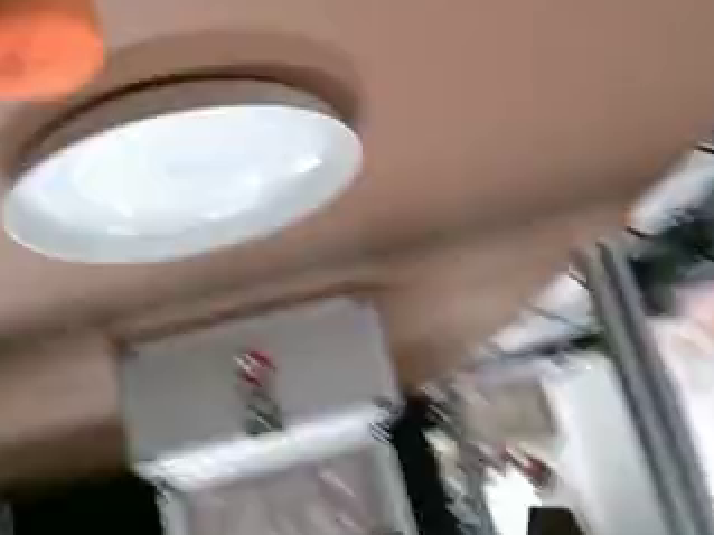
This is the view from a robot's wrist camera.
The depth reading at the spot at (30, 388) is 0.874 m.
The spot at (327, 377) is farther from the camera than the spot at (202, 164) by 0.338 m.
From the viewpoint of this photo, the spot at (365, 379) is 0.797 m away.
